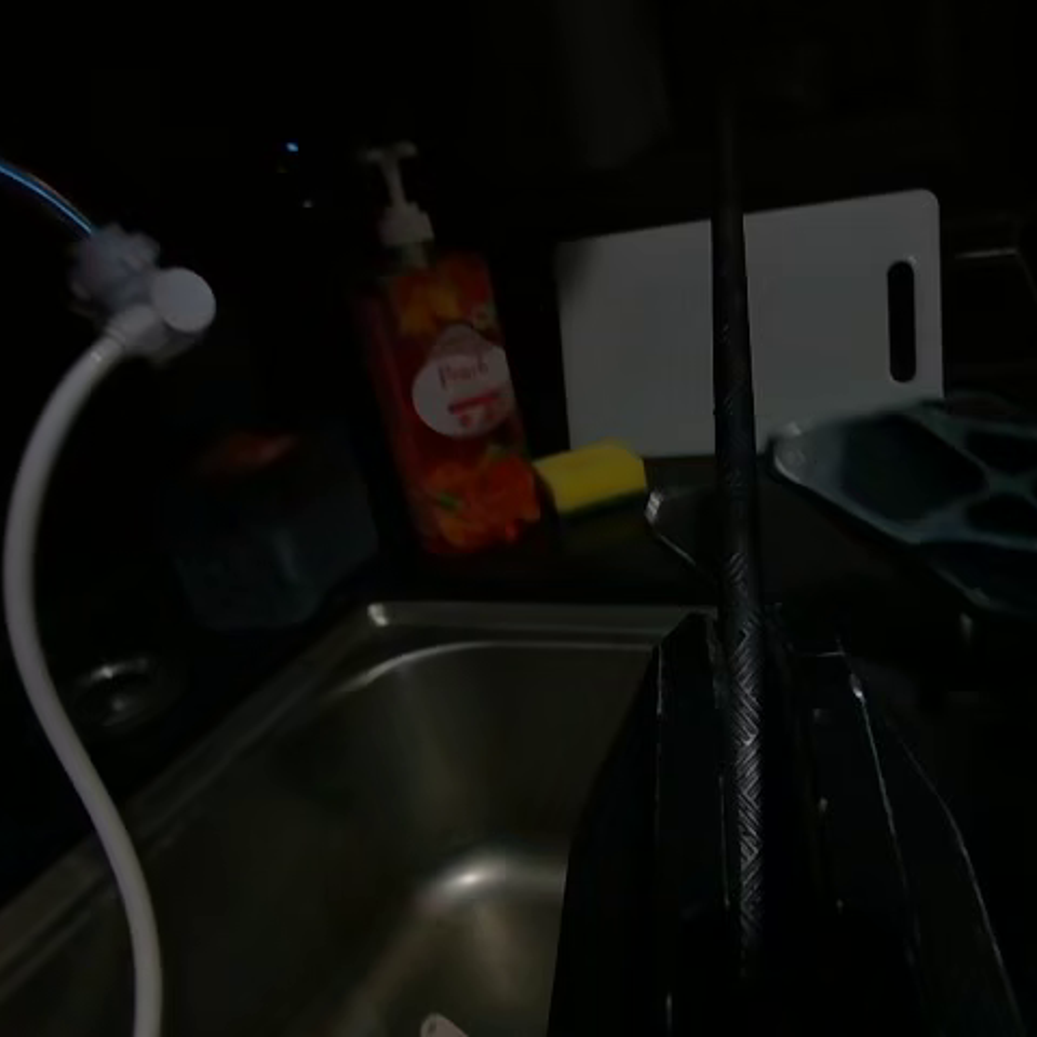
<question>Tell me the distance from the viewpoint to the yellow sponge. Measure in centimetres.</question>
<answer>About 65.3 cm.</answer>
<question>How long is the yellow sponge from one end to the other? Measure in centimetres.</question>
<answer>About 7.4 cm.</answer>
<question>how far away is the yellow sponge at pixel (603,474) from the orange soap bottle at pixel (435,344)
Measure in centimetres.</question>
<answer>About 15.7 cm.</answer>
